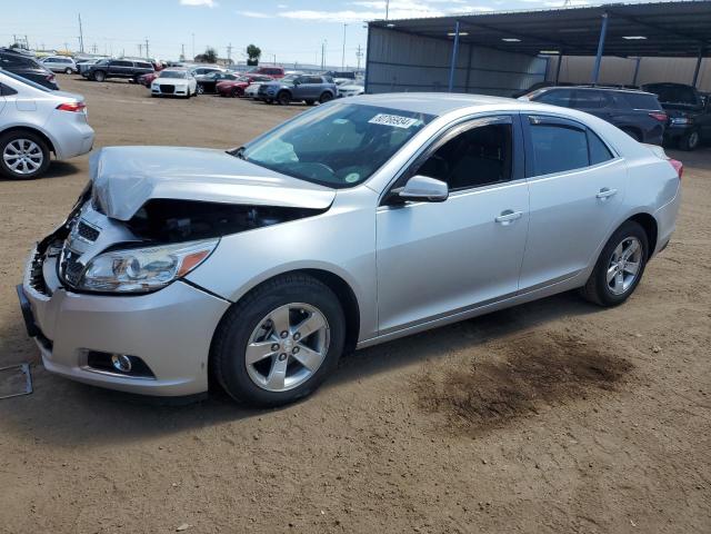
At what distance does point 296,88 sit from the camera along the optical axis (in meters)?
29.9

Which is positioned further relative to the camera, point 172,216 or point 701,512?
point 172,216

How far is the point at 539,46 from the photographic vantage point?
107 ft

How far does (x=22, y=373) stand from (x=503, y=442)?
2.69 meters

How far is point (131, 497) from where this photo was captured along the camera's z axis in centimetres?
249

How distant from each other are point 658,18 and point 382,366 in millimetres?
22370

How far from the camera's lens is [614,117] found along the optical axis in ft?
47.3

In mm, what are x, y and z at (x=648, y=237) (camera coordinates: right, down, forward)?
(2471, -248, 4949)

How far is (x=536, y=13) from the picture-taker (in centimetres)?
2220

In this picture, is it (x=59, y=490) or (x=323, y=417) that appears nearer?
(x=59, y=490)

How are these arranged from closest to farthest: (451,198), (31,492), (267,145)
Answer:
1. (31,492)
2. (451,198)
3. (267,145)

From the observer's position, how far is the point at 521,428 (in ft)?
10.3

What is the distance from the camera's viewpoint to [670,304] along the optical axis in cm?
500

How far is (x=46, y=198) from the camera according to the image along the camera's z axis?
7242 millimetres

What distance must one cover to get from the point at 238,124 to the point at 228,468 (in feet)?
55.1

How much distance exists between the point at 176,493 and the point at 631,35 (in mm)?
28093

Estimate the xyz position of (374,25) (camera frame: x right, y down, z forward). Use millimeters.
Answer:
(973, -12091, 29344)

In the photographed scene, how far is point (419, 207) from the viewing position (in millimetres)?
3389

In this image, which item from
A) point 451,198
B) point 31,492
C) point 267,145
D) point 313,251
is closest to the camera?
point 31,492

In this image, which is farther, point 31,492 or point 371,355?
point 371,355

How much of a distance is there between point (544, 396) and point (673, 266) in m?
3.45

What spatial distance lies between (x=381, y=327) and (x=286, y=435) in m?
0.84

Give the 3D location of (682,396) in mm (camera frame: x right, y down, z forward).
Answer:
(1985, 785, 3559)
